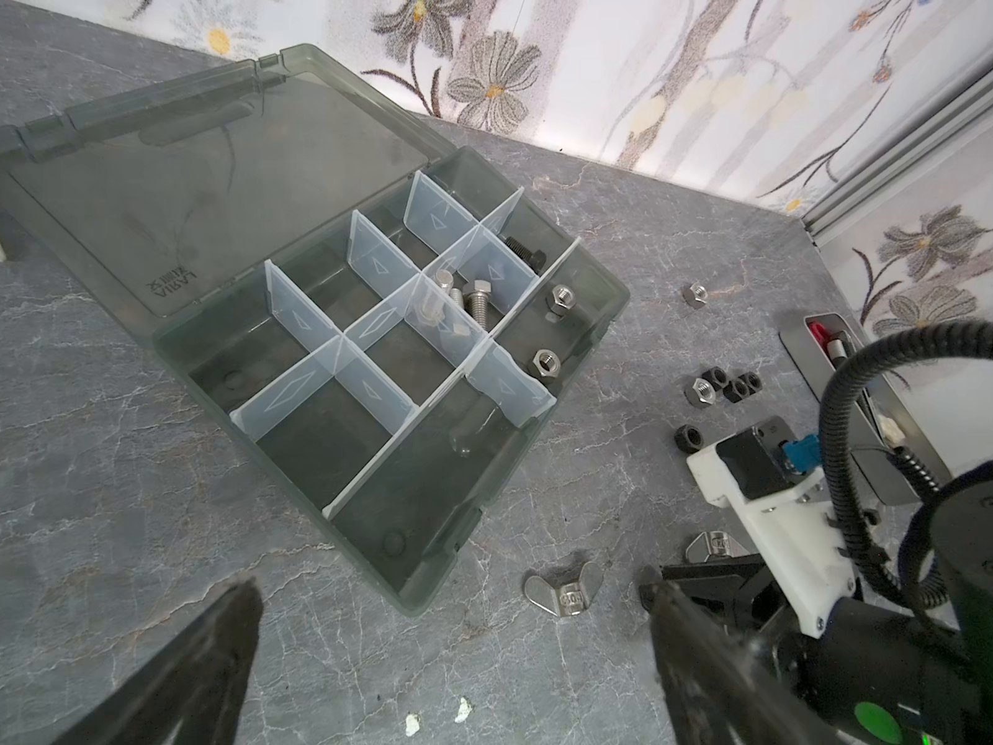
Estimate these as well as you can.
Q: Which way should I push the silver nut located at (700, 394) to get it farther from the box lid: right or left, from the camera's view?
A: right
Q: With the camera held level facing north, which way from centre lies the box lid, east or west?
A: west
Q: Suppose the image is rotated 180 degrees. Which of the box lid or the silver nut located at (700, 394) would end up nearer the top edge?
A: the silver nut
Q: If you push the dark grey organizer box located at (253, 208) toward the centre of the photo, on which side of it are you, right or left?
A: left
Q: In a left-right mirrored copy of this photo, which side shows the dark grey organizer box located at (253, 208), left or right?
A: right
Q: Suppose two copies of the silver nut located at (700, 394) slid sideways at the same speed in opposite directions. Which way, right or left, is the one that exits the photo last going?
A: left
